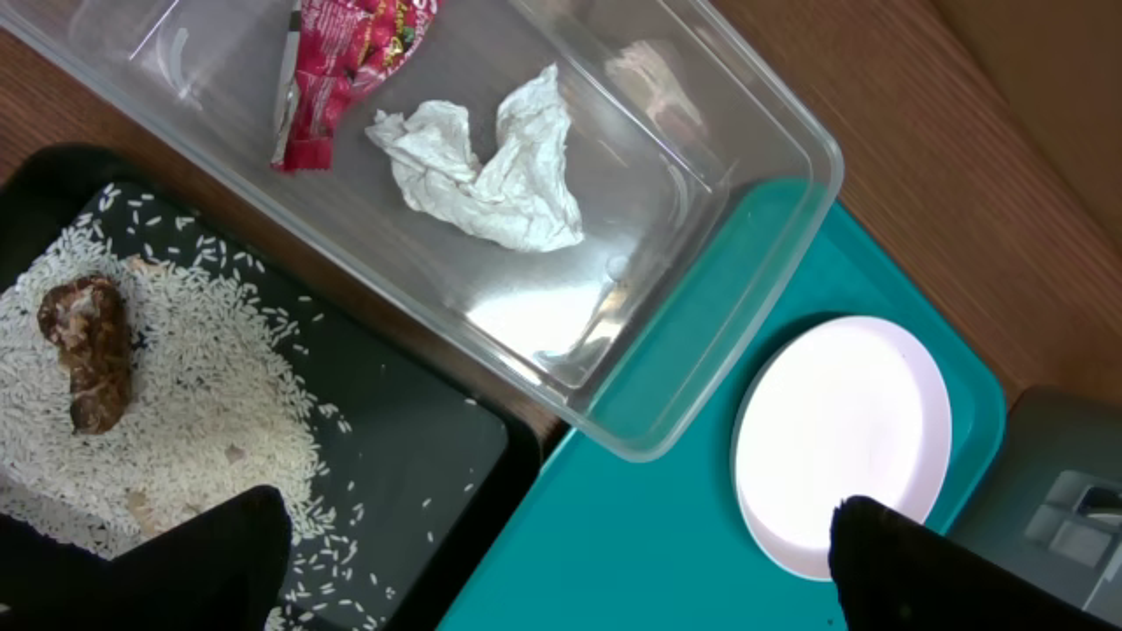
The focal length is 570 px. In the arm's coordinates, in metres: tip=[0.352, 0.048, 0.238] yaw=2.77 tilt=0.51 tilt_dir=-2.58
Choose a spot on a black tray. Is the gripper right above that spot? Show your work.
Black tray: at (433, 444)
Going straight down, the gripper lands at: (428, 353)
Offset right in the picture ≈ 0.003 m
Offset up in the picture ≈ -0.052 m
Picture right, in the arm's axes = (cos(yaw), sin(yaw)) = (cos(2.77), sin(2.77)) = (-0.932, 0.363)
Picture up, in the arm's axes = (-sin(yaw), cos(yaw)) = (-0.363, -0.932)
Move = offset right * picture right + offset up * picture up = 0.003 * (-0.932, 0.363) + (-0.052) * (-0.363, -0.932) = (0.016, 0.050) m
New position = tip + move = (0.352, 0.048) + (0.016, 0.050) = (0.368, 0.098) m
Length of the move = sqrt(0.016^2 + 0.050^2) = 0.052 m
Lined up (within 0.02 m)? 0.052 >= 0.02, so no
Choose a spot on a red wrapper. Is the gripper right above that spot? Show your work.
Red wrapper: at (356, 37)
Going straight down, the gripper lands at: (428, 353)
Offset right in the picture ≈ -0.036 m
Offset up in the picture ≈ 0.160 m
Picture right, in the arm's axes = (cos(yaw), sin(yaw)) = (cos(2.77), sin(2.77)) = (-0.932, 0.363)
Picture up, in the arm's axes = (-sin(yaw), cos(yaw)) = (-0.363, -0.932)
Move = offset right * picture right + offset up * picture up = -0.036 * (-0.932, 0.363) + 0.160 * (-0.363, -0.932) = (-0.025, -0.162) m
New position = tip + move = (0.352, 0.048) + (-0.025, -0.162) = (0.327, -0.114) m
Length of the move = sqrt((-0.025)^2 + (-0.162)^2) = 0.164 m
Lined up (within 0.02 m)? 0.164 >= 0.02, so no
